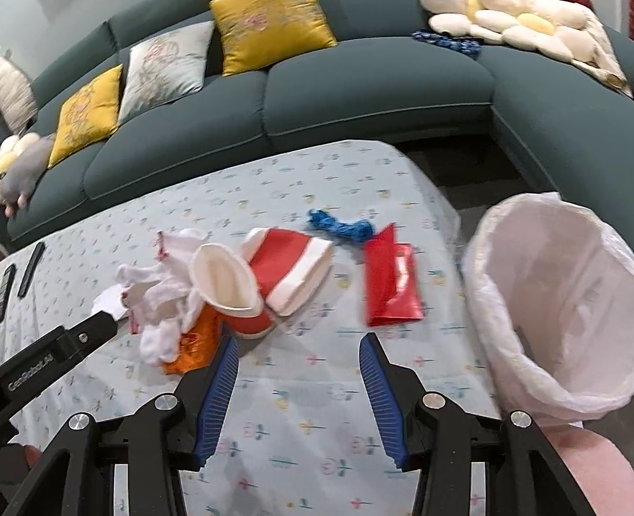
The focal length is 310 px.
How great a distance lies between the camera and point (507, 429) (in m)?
0.06

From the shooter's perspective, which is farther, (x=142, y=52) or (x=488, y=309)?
(x=142, y=52)

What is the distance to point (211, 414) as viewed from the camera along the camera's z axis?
8.1 centimetres

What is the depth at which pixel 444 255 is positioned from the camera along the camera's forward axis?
310 mm

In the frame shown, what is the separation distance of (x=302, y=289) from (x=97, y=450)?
9.69 inches

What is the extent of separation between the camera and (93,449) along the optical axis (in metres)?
0.05

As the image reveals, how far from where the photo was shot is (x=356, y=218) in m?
0.36

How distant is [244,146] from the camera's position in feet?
2.70

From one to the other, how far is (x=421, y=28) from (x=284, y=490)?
1.45 metres

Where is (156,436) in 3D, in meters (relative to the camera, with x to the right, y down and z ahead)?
(-0.040, 0.045, 0.061)

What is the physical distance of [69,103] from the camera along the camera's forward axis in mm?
986

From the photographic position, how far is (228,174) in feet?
1.59

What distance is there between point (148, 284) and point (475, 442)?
303 mm

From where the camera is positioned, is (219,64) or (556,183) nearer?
(556,183)

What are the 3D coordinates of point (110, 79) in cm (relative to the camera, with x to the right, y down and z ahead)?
(-92.7, -83.3, 99.2)

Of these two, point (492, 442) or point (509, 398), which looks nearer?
point (492, 442)

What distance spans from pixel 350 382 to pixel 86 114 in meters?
1.44

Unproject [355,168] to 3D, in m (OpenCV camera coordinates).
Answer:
(0.055, -0.128, 0.425)

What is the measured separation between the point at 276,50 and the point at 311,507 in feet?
3.96

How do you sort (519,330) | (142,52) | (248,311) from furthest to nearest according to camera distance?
(142,52)
(519,330)
(248,311)

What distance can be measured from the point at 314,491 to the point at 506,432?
0.664ft

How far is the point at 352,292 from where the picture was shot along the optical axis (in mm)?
308

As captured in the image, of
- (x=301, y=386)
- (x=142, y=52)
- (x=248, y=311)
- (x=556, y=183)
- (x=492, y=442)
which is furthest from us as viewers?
(x=142, y=52)
